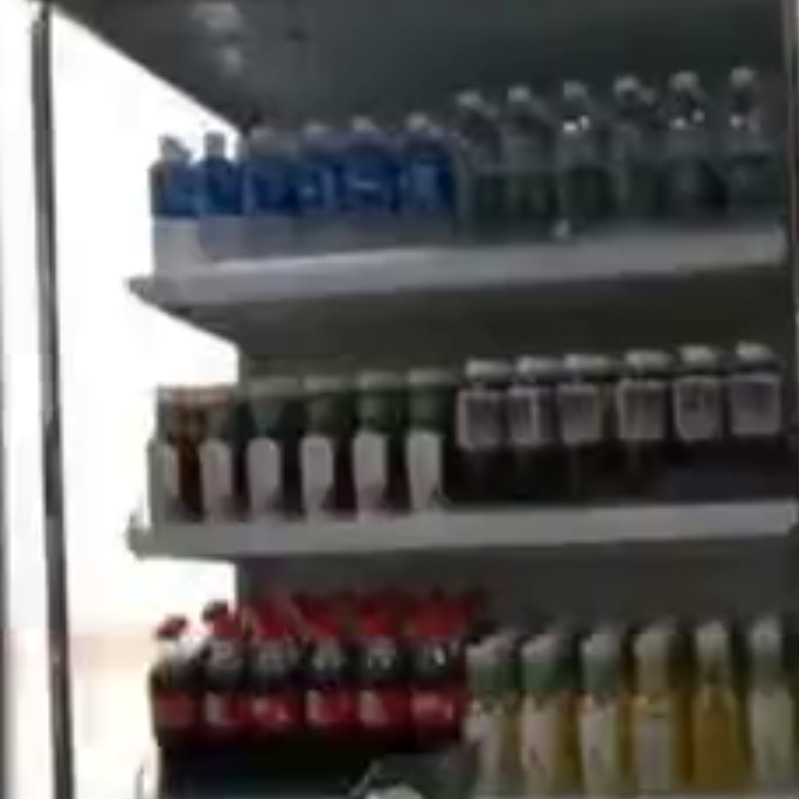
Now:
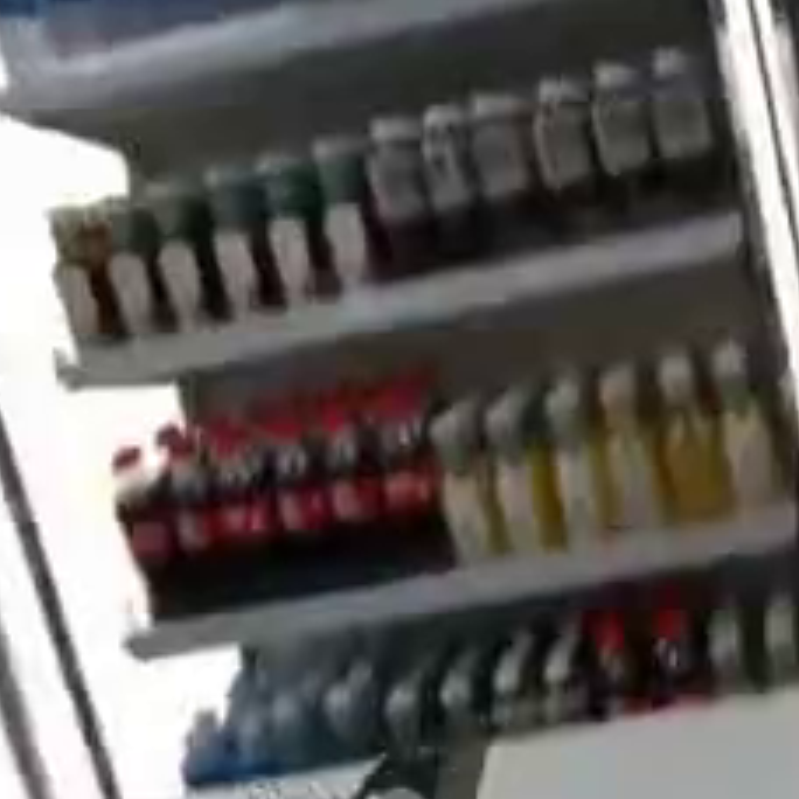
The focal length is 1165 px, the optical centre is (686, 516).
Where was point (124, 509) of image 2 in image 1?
[157, 679]
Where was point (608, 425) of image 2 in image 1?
[638, 679]
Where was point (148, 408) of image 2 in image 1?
[204, 585]
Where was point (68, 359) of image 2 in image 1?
[141, 525]
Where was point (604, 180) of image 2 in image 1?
[675, 447]
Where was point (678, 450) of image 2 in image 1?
[703, 715]
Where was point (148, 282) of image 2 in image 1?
[233, 468]
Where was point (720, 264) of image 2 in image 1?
[773, 542]
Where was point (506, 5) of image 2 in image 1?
[613, 276]
